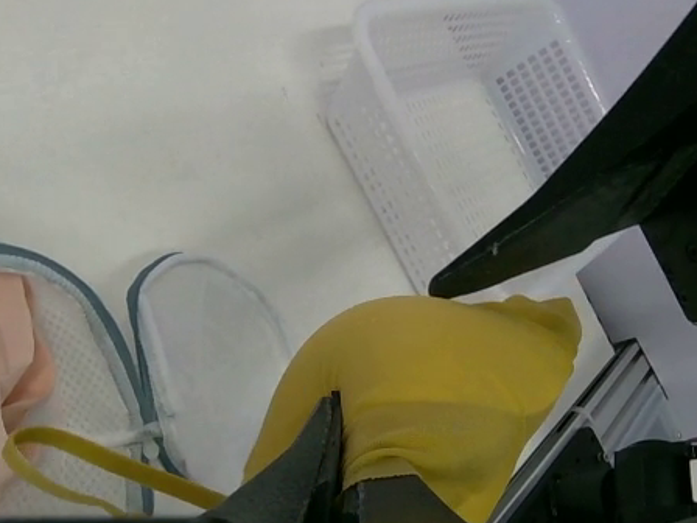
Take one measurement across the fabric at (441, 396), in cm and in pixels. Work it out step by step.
Physical size ~ 6.6 cm
Edges: (289, 364), (543, 418)
Size in the image = sqrt((543 - 289)**2 + (418 - 364)**2) = 260 px
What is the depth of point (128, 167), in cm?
40.9
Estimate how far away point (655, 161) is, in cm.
15.6
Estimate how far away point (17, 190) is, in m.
0.360
